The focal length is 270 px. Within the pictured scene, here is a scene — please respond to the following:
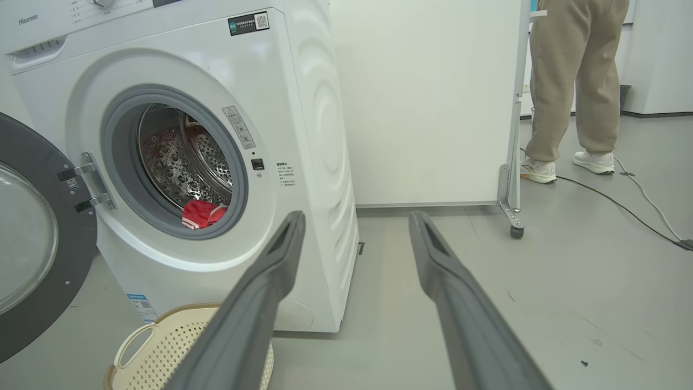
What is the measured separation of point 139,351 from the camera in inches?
23.33

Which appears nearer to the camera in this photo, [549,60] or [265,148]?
[265,148]

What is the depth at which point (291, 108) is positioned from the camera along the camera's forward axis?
1.522 ft

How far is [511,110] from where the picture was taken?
38.03 inches

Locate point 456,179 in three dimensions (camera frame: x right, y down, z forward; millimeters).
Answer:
(485, -148, 1114)

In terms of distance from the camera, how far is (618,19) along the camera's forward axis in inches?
42.05

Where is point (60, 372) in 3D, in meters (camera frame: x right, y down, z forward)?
(-0.807, 0.460, 0.723)

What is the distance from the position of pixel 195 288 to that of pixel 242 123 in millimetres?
466

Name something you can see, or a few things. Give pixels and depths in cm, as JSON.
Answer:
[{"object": "white wheeled panel", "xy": [427, 103], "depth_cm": 100.7}]

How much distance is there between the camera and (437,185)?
1.141 m

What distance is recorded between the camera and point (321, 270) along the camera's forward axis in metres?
0.611

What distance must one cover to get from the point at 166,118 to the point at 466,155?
1025 millimetres

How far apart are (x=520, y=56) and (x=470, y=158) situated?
14.81 inches

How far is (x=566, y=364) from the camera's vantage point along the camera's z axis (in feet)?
1.863

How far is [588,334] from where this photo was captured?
61.9cm

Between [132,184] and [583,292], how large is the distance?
4.116 ft

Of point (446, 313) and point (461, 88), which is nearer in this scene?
point (446, 313)

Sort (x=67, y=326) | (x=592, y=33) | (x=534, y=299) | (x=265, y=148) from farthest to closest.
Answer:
(x=592, y=33) > (x=67, y=326) > (x=534, y=299) > (x=265, y=148)
